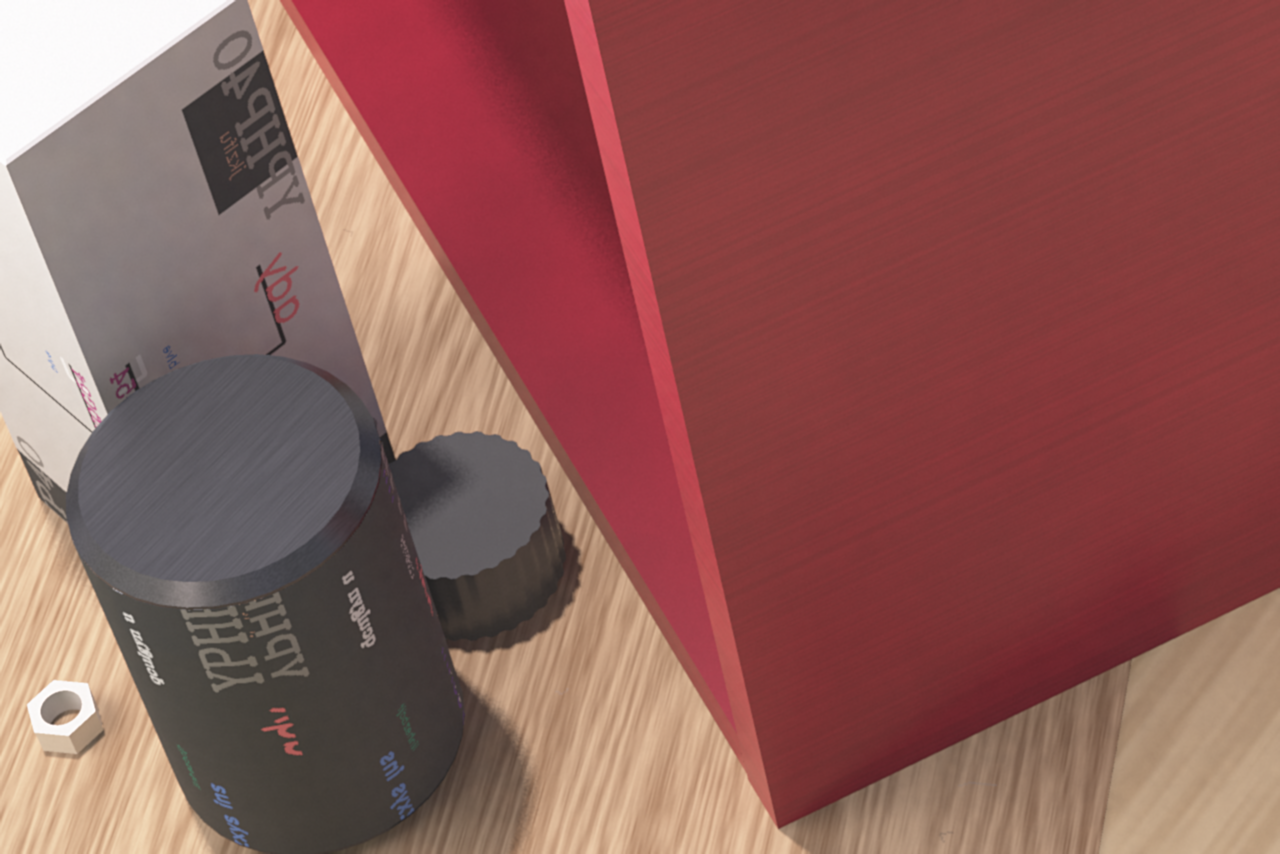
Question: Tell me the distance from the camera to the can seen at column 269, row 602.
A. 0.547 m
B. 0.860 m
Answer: B

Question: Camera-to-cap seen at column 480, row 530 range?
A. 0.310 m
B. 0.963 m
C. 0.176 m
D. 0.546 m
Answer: B

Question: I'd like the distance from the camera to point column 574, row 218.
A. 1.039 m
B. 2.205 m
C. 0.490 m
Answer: A

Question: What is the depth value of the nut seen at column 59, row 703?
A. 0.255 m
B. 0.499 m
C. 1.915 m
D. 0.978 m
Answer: D

